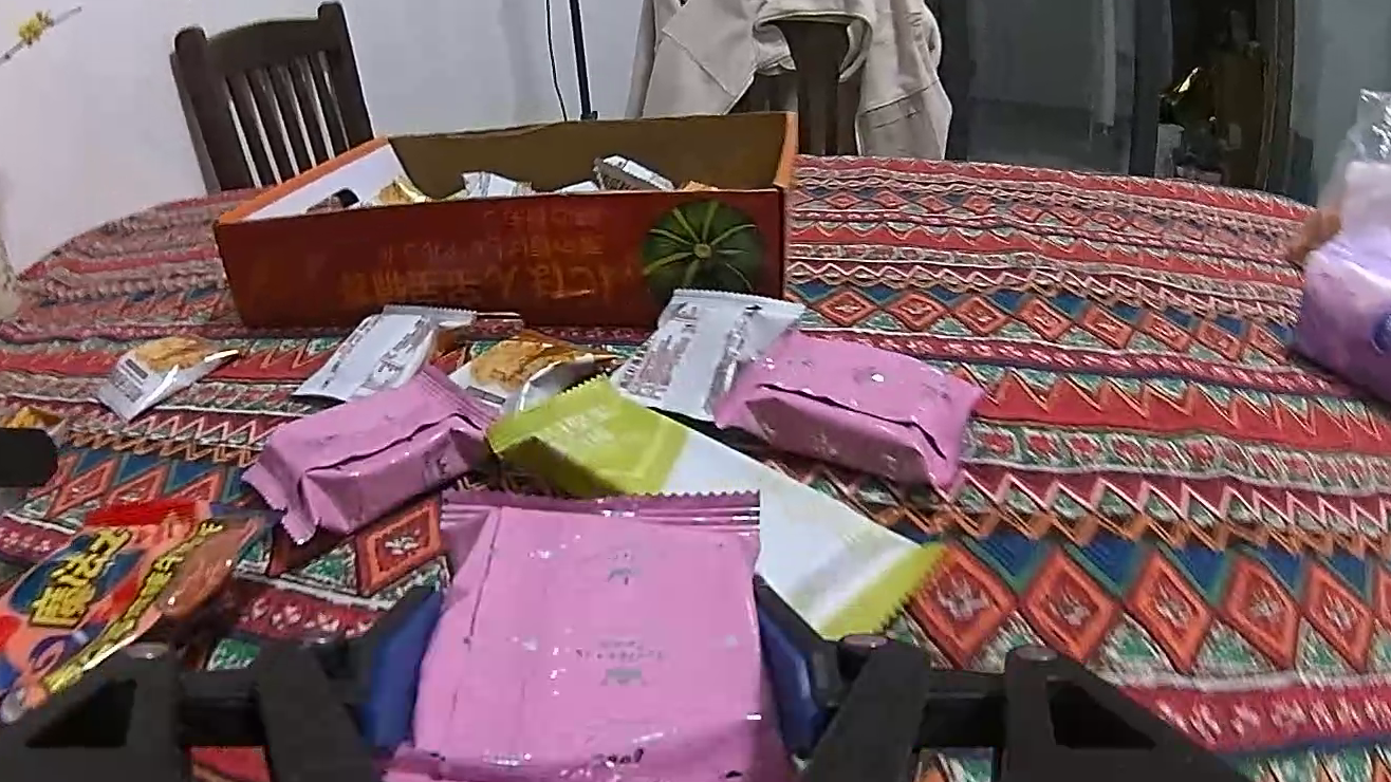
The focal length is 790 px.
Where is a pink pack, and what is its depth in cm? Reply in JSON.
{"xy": [593, 658], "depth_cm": 11.5}
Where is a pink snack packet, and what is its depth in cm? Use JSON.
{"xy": [840, 401], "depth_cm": 26.5}
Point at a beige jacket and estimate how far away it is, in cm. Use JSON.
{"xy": [710, 10], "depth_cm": 118.8}
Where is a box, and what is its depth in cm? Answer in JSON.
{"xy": [546, 258], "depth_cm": 37.6}
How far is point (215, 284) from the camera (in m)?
0.54
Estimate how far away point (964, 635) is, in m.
0.19
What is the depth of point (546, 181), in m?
0.58
